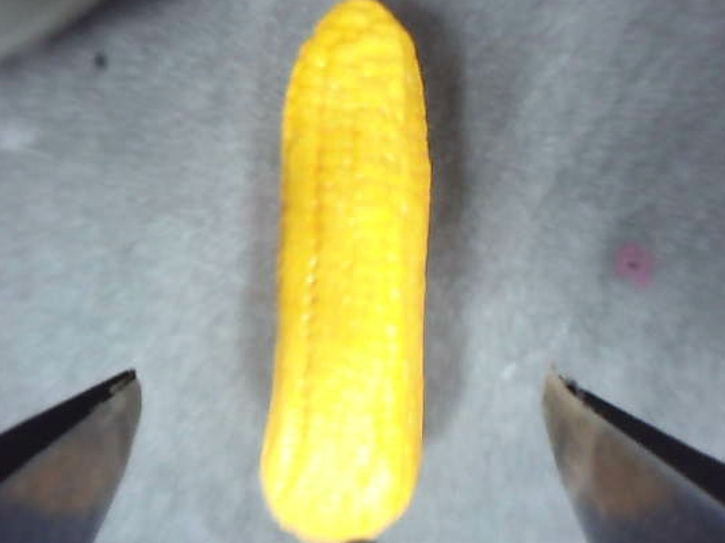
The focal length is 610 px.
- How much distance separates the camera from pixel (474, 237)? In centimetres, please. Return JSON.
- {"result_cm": 17.1}
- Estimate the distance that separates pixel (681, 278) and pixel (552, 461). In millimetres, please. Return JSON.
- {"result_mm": 62}
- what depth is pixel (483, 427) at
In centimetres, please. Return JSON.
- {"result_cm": 17.8}
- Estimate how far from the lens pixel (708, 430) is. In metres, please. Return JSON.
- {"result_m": 0.172}
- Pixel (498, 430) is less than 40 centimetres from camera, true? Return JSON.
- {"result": true}
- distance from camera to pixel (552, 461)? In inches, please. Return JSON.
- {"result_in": 7.0}
